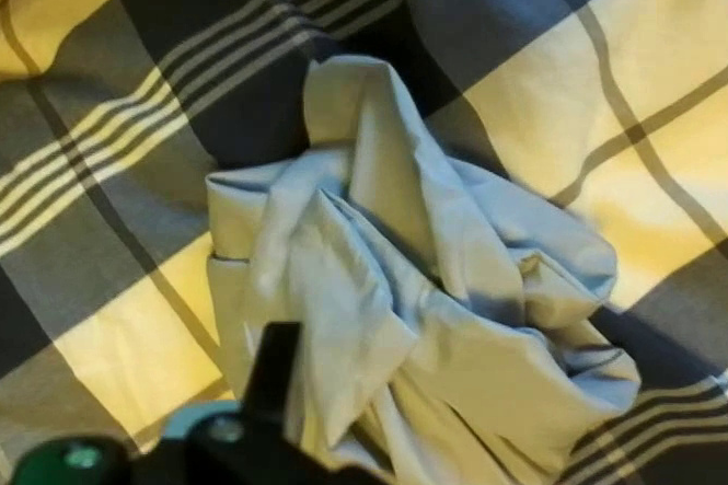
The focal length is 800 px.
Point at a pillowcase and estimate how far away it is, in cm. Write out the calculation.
Location: (414, 280)
Edge pixels: (237, 170), (576, 441)
Size in pixels = √((576 - 237)² + (441 - 170)²) = 434 px
Physical size ≈ 22.7 cm
Depth = focal length · physical size / size in pixels = 800 · 22.7 / 434 = 41.8 cm
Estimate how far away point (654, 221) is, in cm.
44.5
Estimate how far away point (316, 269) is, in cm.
38.9
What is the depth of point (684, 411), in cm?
44.1
